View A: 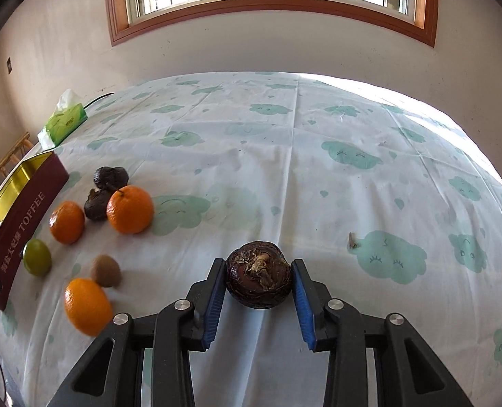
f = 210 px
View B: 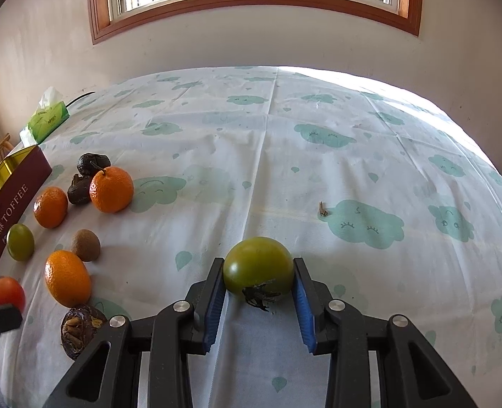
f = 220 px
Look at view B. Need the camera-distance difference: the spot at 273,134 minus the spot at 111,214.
around 7.2 cm

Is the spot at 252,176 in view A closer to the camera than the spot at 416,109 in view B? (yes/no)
yes

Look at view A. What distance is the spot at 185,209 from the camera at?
around 16.9 cm

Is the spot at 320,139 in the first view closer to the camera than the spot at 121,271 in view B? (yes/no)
no

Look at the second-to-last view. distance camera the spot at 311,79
around 42.8 cm

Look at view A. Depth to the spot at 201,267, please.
around 13.3 cm

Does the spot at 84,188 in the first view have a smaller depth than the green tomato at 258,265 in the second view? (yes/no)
no

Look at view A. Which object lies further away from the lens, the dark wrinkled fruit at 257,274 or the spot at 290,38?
the spot at 290,38

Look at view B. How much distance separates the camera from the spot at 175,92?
around 37.0 cm

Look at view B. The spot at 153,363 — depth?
around 4.6 cm

